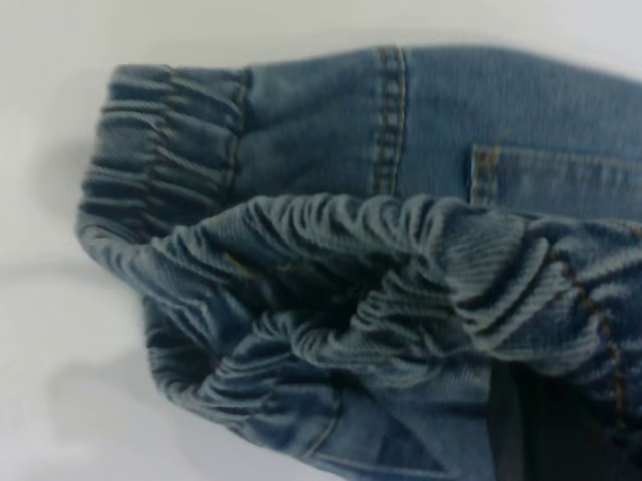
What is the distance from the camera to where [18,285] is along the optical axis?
0.181 m

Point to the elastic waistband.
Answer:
(331, 291)

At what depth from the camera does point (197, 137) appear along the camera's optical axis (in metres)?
0.173

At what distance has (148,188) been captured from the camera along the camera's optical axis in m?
0.169

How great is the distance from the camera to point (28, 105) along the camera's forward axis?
0.188 meters

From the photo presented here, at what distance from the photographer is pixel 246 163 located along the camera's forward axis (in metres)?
0.174

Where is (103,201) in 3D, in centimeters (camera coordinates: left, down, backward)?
(6.1, -1.2, -16.8)

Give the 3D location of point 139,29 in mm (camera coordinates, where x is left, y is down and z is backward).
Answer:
(60, -70, -199)

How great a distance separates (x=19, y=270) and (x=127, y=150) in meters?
0.050

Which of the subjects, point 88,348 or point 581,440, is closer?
point 581,440

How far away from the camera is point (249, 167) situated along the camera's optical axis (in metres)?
0.174

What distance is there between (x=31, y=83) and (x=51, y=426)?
4.05 inches

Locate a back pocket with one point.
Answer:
[561,181]

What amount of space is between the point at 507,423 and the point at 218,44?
15.2 centimetres

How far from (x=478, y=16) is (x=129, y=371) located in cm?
17.3

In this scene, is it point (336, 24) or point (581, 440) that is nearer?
point (581, 440)

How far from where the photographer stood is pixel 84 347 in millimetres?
184

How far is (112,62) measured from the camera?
19.6 cm
